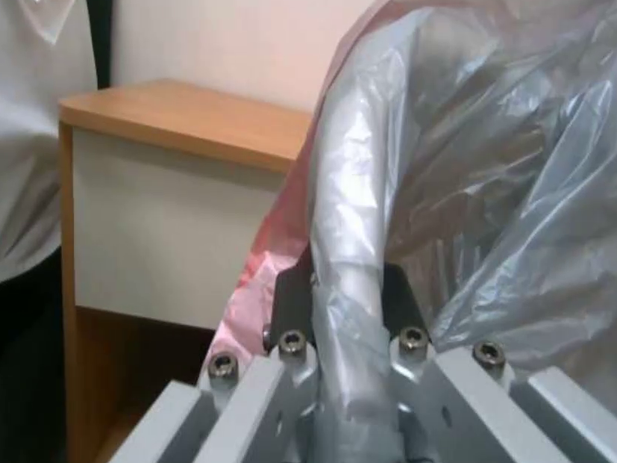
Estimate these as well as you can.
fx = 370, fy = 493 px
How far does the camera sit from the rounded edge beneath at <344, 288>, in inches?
Maybe 4.3 inches.
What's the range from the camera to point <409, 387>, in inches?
About 3.8 inches.
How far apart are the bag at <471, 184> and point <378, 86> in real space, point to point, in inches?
I'd say 2.8 inches.
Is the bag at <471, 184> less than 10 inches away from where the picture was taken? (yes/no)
yes
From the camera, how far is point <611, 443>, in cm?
Point <611, 443> sits about 7.0 centimetres away.
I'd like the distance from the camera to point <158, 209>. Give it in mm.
Looks like 377 millimetres.
